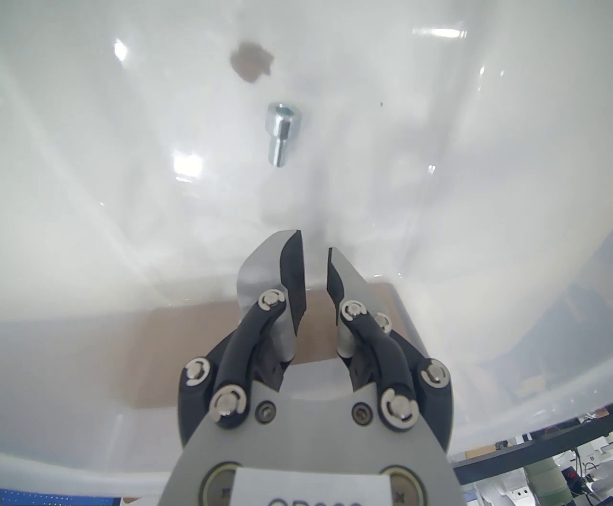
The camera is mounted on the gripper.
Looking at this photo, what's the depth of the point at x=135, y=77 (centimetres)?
7.3 cm
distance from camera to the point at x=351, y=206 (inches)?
4.8 in
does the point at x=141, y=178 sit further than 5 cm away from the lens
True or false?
true
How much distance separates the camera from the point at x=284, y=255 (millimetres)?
114 mm
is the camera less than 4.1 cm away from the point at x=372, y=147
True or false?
false
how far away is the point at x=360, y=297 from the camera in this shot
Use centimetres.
10.1 cm
